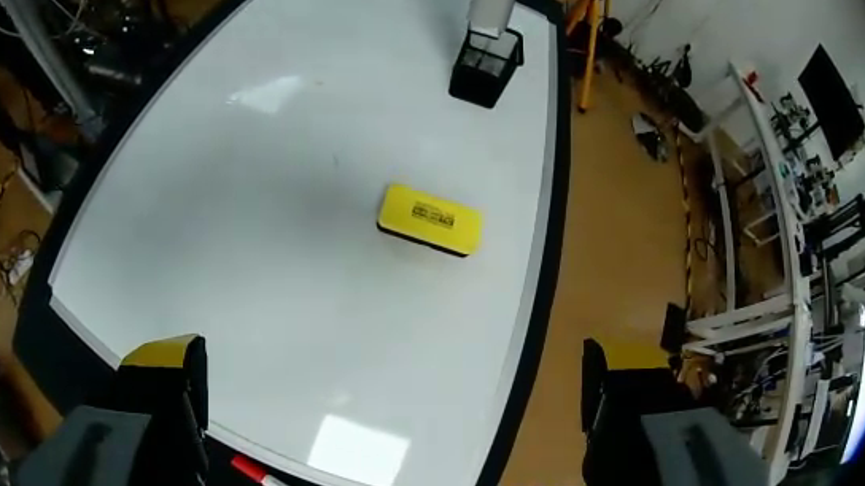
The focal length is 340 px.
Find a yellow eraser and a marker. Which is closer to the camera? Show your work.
Yellow eraser: at (430, 221), depth ~ 34.9 cm
Marker: at (239, 461), depth ~ 23.1 cm
Comparison: 23.1 < 34.9
Closer: marker
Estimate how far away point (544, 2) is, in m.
0.651
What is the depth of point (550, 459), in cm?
89.4
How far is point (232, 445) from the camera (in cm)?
24.1
